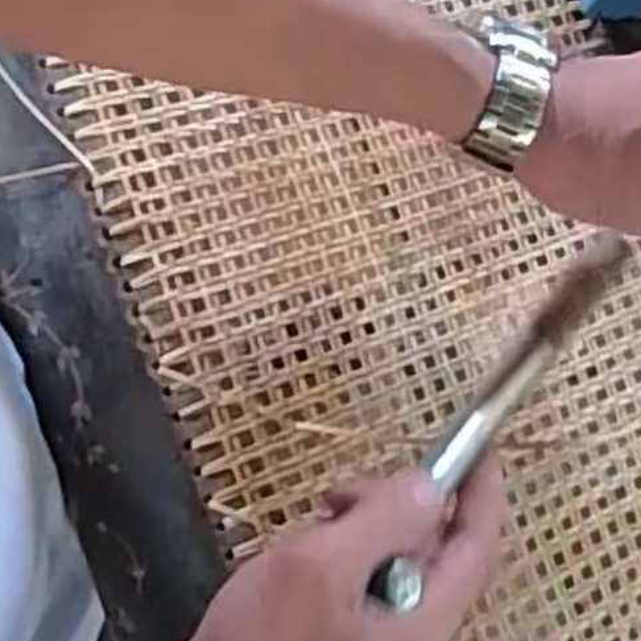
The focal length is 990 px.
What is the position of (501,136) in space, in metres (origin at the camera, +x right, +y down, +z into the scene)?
(0.072, -0.073, 0.383)

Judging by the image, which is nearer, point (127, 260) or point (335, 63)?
point (335, 63)

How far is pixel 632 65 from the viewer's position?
0.396 meters

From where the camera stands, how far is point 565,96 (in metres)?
0.385

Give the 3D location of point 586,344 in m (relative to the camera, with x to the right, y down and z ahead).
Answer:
(0.140, 0.013, 0.511)

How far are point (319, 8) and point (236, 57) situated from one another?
0.118ft

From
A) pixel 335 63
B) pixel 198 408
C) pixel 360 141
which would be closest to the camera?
pixel 335 63

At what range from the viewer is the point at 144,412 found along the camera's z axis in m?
0.450

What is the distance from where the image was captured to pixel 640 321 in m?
0.522

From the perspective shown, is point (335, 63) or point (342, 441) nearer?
point (335, 63)

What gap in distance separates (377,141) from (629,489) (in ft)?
0.729

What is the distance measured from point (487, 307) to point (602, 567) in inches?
5.58

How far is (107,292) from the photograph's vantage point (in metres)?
0.458

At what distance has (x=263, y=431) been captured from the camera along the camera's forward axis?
452mm

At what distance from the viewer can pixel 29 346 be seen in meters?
0.470

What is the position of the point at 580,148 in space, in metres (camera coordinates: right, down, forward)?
(0.105, -0.069, 0.385)

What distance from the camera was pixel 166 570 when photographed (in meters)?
0.448

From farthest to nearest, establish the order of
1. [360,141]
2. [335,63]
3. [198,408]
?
[360,141] > [198,408] > [335,63]

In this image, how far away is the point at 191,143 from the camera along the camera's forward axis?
475mm

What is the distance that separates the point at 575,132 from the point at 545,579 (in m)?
0.223

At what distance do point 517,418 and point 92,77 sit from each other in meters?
0.263

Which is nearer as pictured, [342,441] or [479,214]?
[342,441]

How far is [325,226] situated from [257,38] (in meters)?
0.143
